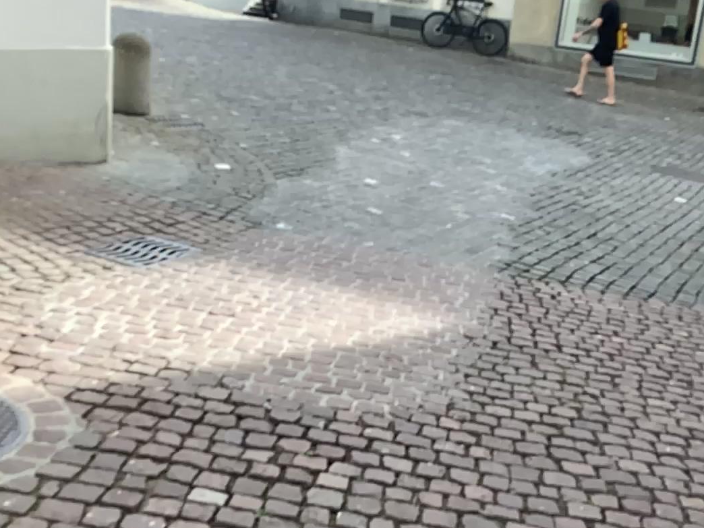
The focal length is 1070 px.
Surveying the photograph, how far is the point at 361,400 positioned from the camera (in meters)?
3.87

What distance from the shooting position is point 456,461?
3.45m

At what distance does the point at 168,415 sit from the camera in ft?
11.4

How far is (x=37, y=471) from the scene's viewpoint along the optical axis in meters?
2.98

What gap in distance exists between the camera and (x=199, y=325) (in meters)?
4.41

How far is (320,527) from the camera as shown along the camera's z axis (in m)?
2.87

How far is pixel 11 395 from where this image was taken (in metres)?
3.46

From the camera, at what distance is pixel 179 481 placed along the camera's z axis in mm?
3022

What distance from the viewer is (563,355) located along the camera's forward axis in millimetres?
4764
